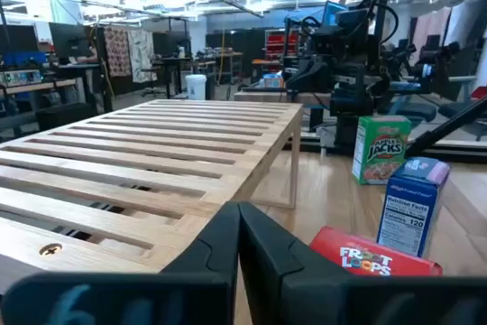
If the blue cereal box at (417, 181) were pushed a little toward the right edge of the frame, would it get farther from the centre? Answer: Yes.
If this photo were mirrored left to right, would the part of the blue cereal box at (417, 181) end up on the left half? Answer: Yes.
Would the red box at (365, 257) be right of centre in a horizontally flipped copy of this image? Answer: No.
